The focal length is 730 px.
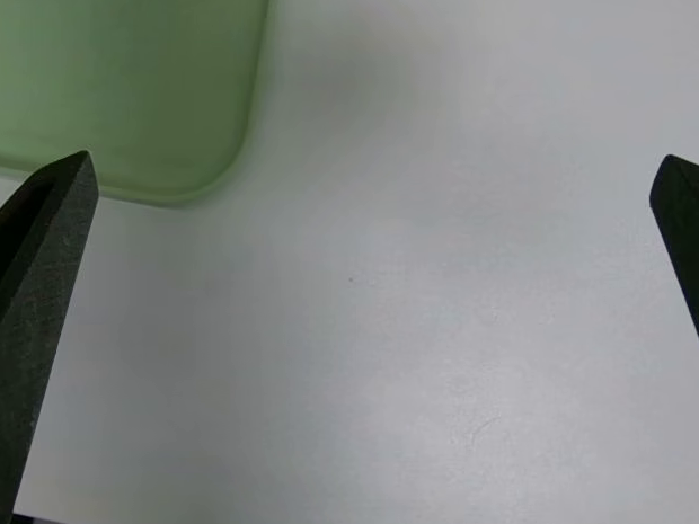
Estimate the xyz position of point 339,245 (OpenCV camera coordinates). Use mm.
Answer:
(-4, -7, 298)

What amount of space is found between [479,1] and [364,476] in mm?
198

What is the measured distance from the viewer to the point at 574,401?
12.03 inches

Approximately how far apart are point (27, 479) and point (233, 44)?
0.20 metres

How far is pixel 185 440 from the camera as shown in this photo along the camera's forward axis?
12.09 inches

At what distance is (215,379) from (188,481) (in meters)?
0.04

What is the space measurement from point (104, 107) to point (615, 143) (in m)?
0.21

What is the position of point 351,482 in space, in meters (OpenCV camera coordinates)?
(0.000, 0.091, 0.309)

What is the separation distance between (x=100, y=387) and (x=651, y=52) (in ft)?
0.86

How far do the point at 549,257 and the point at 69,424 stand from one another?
0.689 feet

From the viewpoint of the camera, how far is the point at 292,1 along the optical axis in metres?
0.29

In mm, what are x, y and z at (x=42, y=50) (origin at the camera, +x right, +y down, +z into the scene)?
(-126, -87, 288)

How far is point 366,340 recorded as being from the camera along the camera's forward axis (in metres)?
0.30

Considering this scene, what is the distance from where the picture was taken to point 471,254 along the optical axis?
29.9 centimetres

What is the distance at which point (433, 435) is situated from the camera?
0.31 metres

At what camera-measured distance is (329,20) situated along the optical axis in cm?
28.8

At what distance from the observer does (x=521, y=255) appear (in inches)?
11.77

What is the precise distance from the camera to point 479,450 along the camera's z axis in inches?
12.11
